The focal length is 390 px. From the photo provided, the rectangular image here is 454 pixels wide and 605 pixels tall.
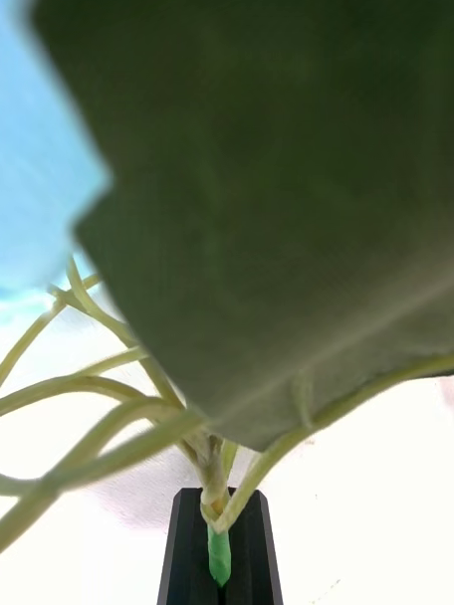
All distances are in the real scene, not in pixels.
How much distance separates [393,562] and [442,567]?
15mm

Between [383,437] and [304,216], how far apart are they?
0.245 feet

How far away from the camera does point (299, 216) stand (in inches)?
2.69

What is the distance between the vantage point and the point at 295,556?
0.113 m

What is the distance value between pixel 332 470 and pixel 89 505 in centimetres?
6.9

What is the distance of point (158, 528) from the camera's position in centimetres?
11.0

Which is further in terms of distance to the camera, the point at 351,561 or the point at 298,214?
the point at 351,561

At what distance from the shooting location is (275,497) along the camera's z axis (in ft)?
0.362

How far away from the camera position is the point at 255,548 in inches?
3.37

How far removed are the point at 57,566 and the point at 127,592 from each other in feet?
0.071

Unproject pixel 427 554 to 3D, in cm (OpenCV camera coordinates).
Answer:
(6.0, 7.5, 11.5)

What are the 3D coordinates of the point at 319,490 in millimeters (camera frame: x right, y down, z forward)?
(26, 54, 111)

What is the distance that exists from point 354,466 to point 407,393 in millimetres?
26

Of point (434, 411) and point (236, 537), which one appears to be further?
point (434, 411)

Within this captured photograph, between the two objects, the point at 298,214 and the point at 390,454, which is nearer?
the point at 298,214

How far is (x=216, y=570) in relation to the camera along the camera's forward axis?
0.079 metres

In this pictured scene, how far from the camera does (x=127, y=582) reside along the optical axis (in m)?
0.111

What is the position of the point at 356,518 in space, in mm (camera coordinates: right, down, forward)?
(38, 63, 113)

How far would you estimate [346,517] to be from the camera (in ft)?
0.369

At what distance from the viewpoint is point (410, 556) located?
0.115 meters
